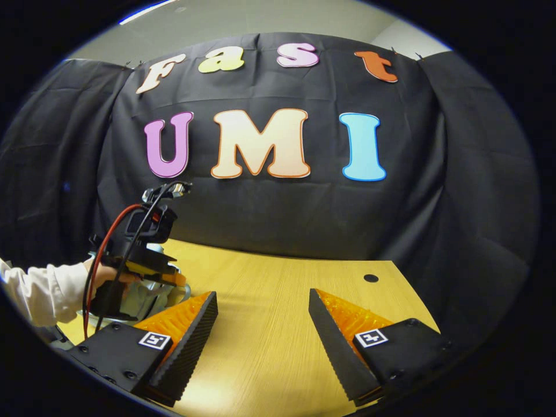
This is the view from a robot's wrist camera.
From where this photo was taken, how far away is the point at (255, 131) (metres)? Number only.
0.635
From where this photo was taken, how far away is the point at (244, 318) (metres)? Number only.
0.368
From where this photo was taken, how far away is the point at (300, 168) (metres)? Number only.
0.634
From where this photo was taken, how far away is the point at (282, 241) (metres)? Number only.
0.687
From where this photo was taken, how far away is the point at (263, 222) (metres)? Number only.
0.677
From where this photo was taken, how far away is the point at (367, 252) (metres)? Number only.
0.662
